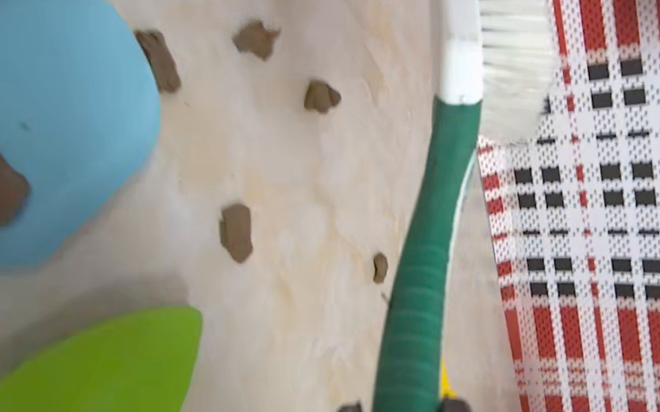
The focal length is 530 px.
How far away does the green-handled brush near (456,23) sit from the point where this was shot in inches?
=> About 4.5 in.
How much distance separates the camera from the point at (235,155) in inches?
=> About 10.8 in.
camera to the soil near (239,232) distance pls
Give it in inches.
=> About 10.6 in.
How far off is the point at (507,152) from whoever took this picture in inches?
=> About 25.1 in.
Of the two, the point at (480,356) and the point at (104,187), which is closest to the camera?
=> The point at (104,187).
